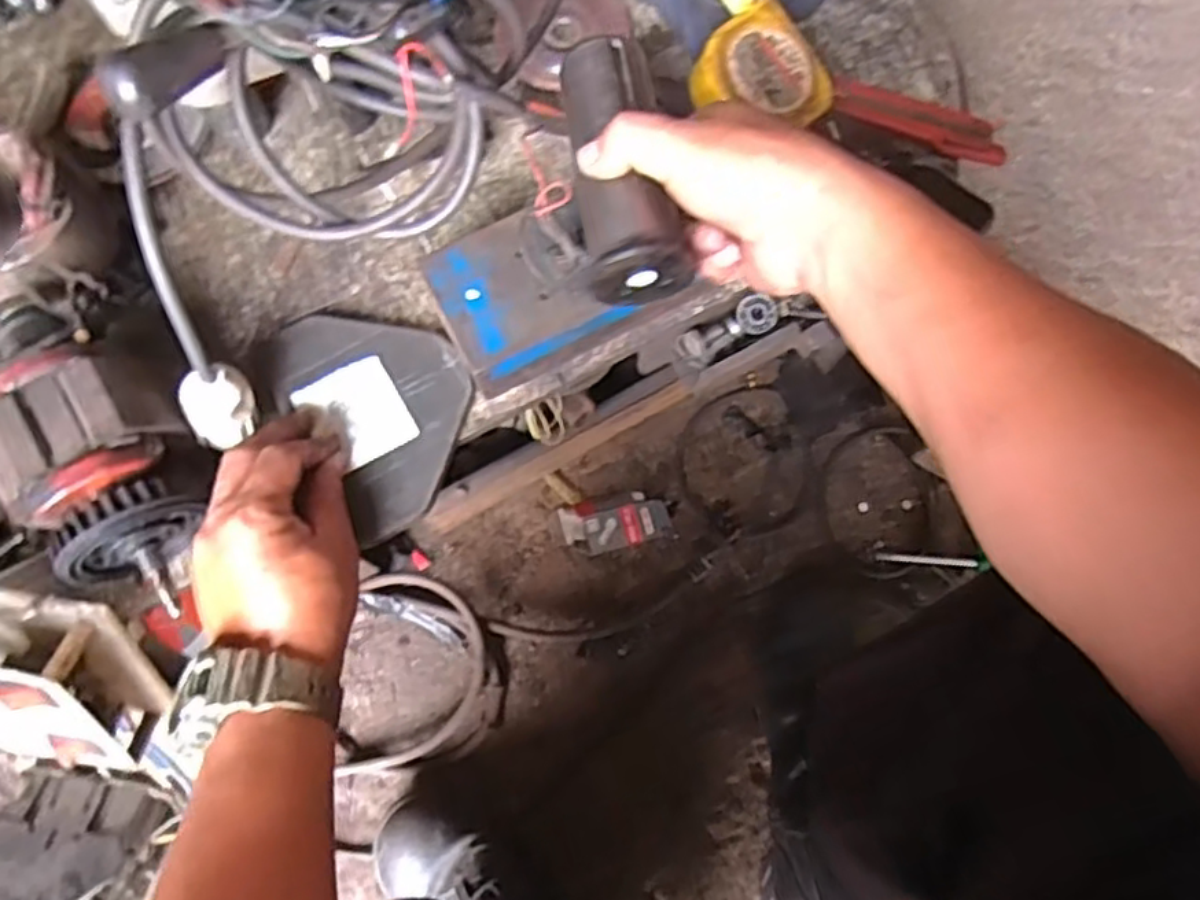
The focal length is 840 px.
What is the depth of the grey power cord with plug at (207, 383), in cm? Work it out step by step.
Edges: (165, 39), (204, 445)
Actual span ≈ 20.1 cm
Span in the image = √((204 − 165)² + (445 − 39)²) = 408 px
Distance from the camera = focal length × actual span / span in the image = 840 × 20.1 / 408 = 41.4 cm
